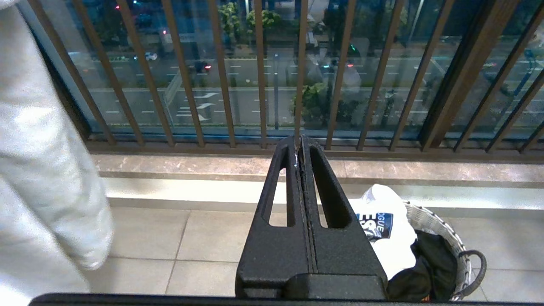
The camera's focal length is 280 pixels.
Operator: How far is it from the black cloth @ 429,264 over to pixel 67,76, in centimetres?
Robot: about 133.9 centimetres
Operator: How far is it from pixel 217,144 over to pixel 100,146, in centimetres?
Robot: about 49.5 centimetres
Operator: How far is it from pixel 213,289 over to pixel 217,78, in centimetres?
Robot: about 78.8 centimetres
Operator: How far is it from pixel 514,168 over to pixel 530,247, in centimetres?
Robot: about 36.5 centimetres
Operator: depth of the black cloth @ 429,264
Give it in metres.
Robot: about 0.788 metres
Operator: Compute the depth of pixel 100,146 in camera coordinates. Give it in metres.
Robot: about 1.142 metres
